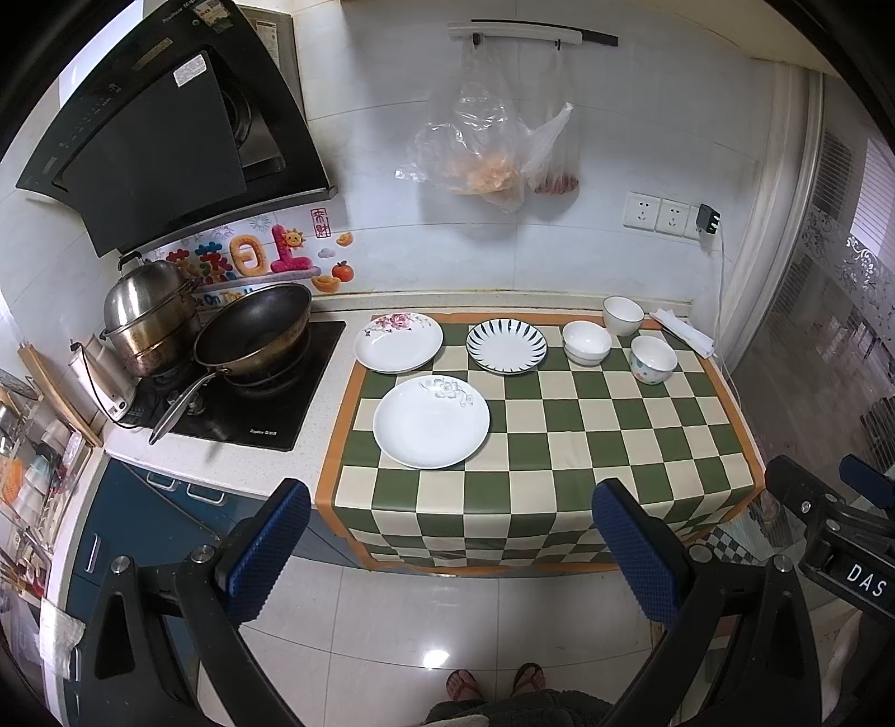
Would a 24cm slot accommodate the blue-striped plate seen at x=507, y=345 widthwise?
Yes

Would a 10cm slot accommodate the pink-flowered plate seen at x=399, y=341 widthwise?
No

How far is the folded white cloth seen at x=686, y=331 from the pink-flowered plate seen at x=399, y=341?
About 76.1cm

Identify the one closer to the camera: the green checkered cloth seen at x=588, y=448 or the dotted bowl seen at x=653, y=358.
The green checkered cloth

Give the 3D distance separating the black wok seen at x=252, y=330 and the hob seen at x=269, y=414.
About 24.9cm

